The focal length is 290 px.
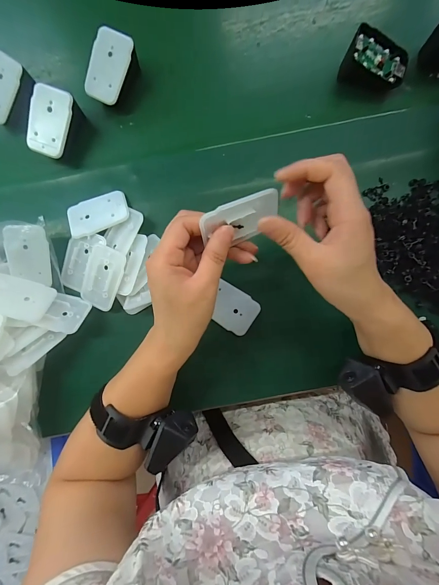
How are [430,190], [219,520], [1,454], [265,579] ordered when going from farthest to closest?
[430,190]
[1,454]
[219,520]
[265,579]

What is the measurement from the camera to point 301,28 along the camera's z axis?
1.112ft

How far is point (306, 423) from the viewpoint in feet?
1.166

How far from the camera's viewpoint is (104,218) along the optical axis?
0.322m

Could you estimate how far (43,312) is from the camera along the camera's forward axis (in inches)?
11.93

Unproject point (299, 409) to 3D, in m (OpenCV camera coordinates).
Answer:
(0.104, 0.151, 0.372)

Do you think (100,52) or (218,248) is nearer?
(218,248)

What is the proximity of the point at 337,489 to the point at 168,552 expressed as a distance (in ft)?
0.444

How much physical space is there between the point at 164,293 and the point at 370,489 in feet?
0.719

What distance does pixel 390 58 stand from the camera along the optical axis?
31.6 cm

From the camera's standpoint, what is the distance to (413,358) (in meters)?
0.245

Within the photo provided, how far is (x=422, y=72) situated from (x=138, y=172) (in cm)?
35.3

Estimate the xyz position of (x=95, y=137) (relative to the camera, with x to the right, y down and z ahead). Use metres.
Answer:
(-0.150, -0.188, 0.348)

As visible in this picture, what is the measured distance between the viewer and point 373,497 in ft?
0.712

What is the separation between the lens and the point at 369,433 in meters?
0.380

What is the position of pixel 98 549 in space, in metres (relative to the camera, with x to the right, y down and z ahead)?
(-0.097, 0.206, 0.230)

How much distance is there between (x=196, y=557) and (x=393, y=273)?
0.321m

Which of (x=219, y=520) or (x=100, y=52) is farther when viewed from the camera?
(x=100, y=52)

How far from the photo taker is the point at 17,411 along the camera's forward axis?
0.956ft

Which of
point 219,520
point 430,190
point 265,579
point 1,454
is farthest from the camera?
point 430,190

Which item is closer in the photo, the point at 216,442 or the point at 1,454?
the point at 1,454

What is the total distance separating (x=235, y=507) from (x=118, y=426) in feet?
0.388
